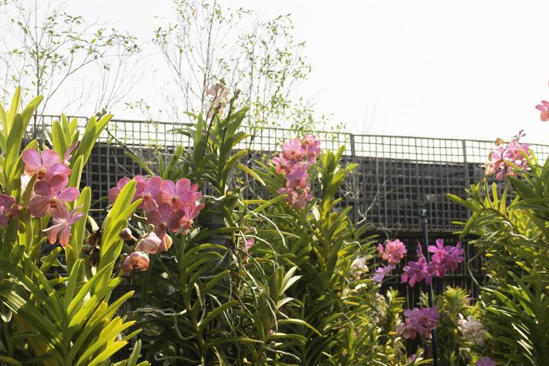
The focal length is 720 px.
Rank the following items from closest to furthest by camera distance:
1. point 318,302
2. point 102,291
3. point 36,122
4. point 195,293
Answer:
point 102,291 < point 195,293 < point 318,302 < point 36,122

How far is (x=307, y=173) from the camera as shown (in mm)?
2970

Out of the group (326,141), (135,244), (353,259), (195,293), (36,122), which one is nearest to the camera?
(135,244)

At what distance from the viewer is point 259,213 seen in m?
2.59

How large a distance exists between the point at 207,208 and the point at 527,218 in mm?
1553

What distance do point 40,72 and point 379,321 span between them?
430 centimetres

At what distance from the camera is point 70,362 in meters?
1.17

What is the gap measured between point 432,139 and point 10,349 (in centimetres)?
1132

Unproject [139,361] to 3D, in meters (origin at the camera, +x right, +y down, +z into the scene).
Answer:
(-0.40, 0.52, 2.07)

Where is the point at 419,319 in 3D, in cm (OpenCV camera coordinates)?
(79, 75, 396)

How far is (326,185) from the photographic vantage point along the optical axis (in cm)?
315

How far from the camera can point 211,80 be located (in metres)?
7.80

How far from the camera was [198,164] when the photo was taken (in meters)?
2.15

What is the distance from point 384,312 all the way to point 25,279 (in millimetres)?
4385

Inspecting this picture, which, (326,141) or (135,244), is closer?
(135,244)

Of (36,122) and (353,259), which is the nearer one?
(353,259)

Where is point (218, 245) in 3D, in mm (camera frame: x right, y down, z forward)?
(-158, 176, 2017)

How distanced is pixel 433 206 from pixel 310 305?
9621mm

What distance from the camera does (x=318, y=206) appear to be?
3.02m

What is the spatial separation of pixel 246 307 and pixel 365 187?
9.44 meters

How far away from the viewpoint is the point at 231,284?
2044 millimetres

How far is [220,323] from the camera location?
2.01m
